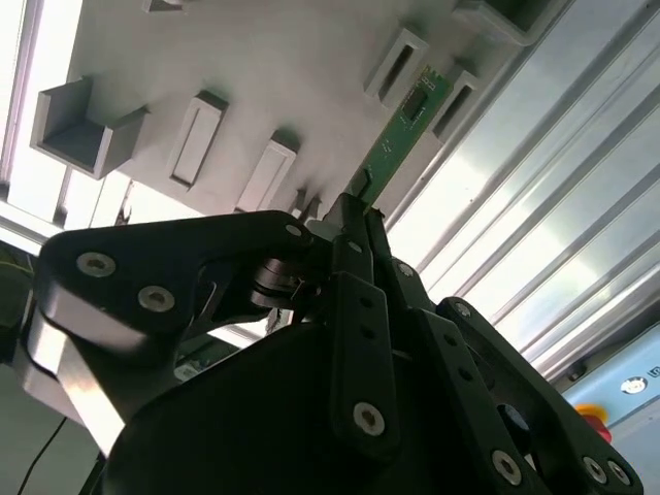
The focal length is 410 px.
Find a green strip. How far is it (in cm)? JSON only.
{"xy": [418, 108], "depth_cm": 16.1}
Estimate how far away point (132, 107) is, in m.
0.238
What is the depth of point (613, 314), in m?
0.308
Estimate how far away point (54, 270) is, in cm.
7.0
